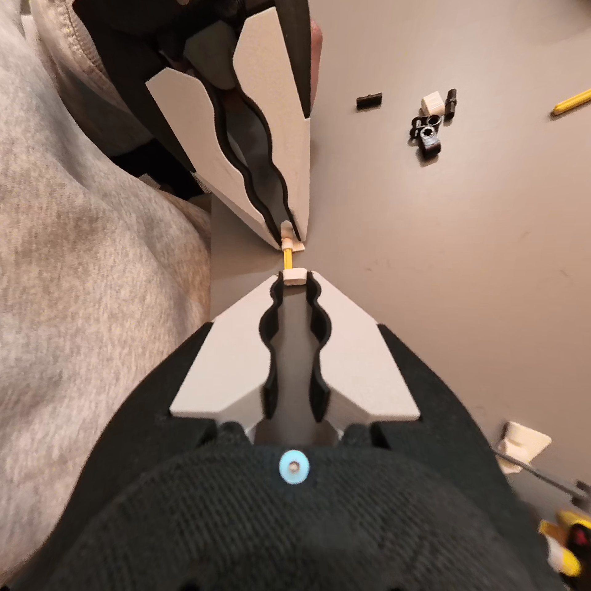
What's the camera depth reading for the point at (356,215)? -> approximately 15.3 cm
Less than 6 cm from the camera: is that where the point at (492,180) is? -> no
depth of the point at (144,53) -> approximately 10.8 cm
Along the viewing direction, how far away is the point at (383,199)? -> approximately 15.0 cm
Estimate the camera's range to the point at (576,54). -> approximately 12.9 cm
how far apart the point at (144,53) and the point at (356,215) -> approximately 12.6 cm
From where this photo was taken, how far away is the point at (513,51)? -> approximately 14.0 cm
